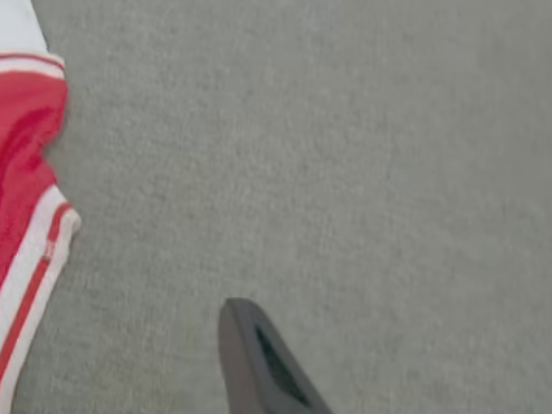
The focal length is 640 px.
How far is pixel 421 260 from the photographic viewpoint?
0.265 m

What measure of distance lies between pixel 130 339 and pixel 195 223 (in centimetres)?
4.9

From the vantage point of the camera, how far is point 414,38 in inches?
12.70

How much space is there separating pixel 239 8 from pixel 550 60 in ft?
0.533

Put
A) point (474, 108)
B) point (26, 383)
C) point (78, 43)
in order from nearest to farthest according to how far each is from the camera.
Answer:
point (26, 383) → point (78, 43) → point (474, 108)

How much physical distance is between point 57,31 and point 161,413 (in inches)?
5.90

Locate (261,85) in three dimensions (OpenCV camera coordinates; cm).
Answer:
(-0.7, -5.0, 27.1)

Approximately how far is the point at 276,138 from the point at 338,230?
43 millimetres

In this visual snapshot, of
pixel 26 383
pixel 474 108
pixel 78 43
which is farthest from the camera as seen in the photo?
pixel 474 108

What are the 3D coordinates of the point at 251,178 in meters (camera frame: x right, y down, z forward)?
(-0.010, -0.011, 0.248)

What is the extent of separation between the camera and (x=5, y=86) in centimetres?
21.7

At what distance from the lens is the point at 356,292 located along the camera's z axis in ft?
0.807

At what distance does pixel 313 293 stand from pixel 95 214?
8.2 centimetres

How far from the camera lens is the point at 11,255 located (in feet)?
0.637

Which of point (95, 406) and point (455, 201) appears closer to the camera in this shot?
point (95, 406)

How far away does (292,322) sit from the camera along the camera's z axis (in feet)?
0.752

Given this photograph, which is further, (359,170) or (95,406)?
(359,170)

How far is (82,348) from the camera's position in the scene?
193 millimetres

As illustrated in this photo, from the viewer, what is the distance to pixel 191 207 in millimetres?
231

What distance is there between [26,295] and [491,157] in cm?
20.7

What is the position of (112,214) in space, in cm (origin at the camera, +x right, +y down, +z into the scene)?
(-5.6, 0.3, 21.6)

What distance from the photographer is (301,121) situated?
0.888ft
